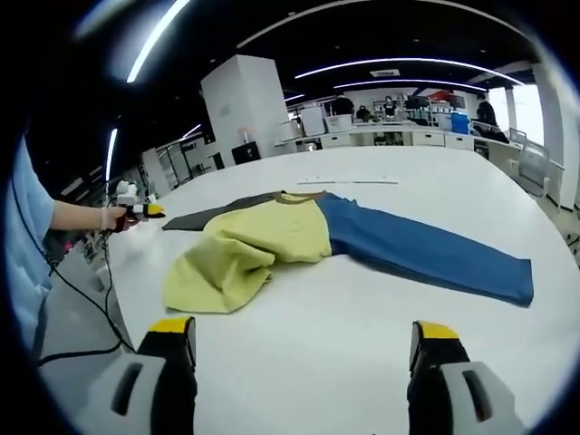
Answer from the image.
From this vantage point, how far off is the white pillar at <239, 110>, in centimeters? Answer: 227.3 centimeters
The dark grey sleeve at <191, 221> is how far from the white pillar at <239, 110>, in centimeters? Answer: 252.9 centimeters
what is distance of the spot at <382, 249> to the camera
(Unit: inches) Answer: 9.1 inches
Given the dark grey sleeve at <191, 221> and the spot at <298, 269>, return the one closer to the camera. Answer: the spot at <298, 269>
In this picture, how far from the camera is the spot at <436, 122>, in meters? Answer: 3.269 meters
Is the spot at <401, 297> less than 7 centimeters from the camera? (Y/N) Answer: N
